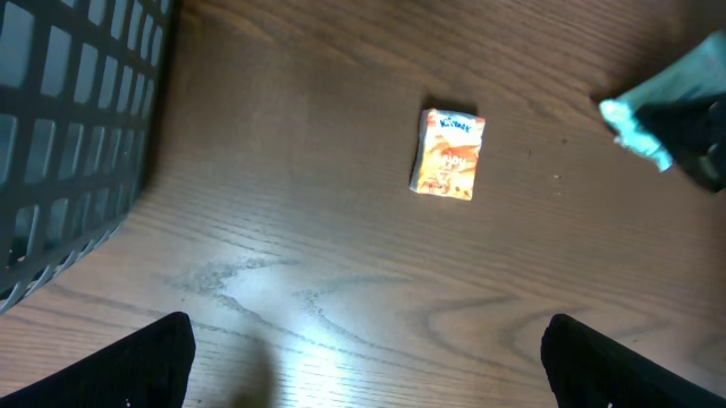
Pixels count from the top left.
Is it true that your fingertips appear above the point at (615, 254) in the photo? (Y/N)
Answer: N
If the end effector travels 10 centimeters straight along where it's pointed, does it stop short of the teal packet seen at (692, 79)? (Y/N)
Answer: Y
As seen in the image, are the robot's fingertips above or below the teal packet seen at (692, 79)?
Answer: below
